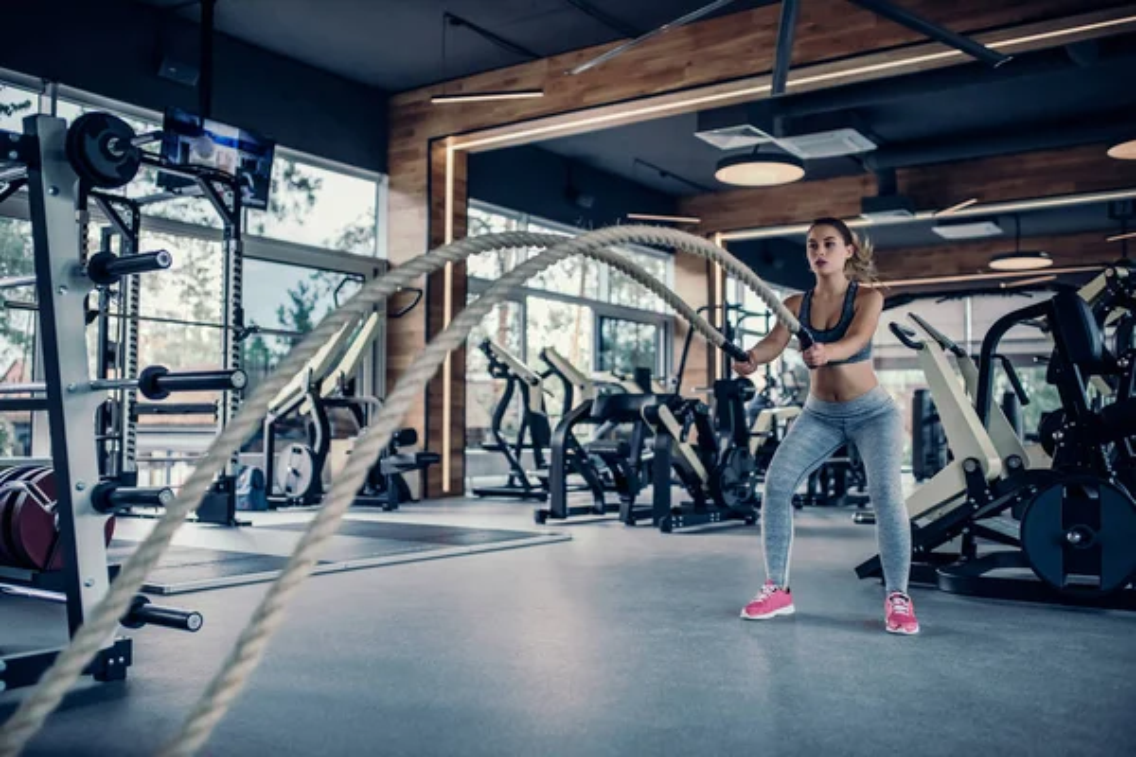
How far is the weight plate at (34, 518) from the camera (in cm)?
294.5
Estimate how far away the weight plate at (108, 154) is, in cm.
238.3
